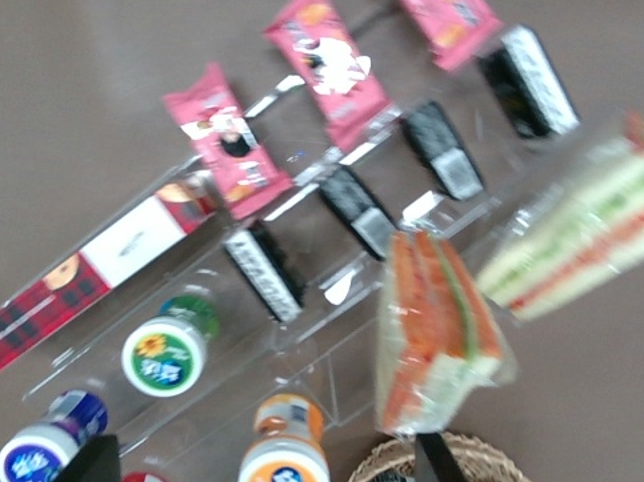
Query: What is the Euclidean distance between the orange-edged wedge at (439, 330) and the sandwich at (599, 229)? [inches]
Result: ~4.1 inches.
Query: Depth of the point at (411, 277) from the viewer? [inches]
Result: ~12.5 inches.
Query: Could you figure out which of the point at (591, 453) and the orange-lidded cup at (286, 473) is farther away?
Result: The point at (591, 453).
